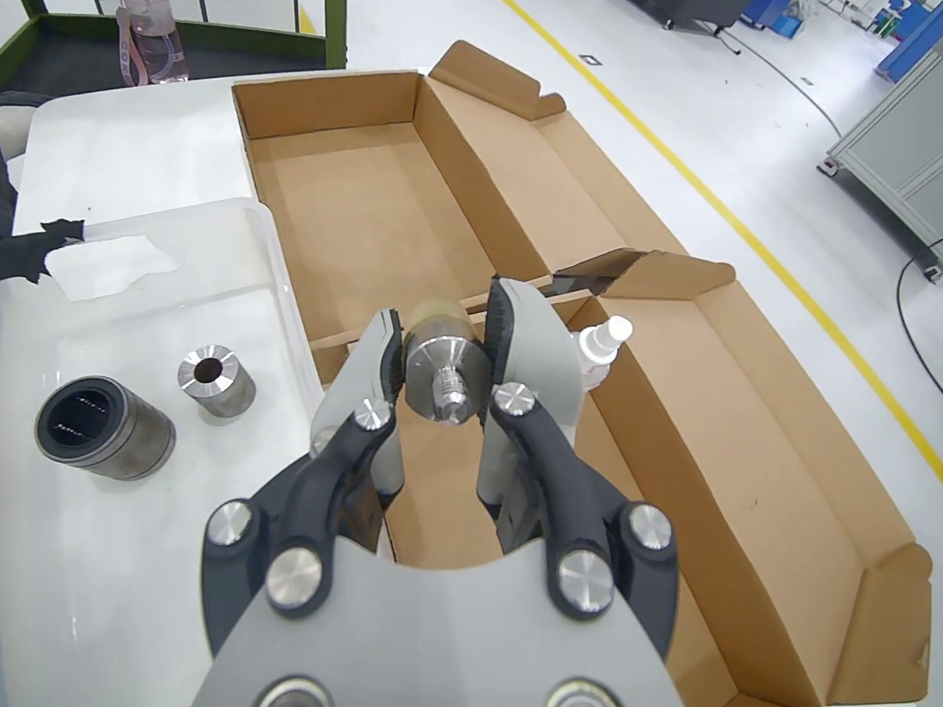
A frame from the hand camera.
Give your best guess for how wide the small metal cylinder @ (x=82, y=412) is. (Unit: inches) 2.2
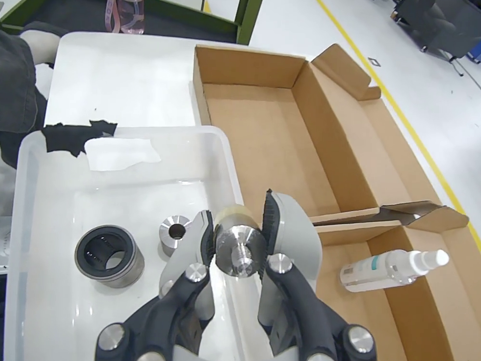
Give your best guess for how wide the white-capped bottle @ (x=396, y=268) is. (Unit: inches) 1.6
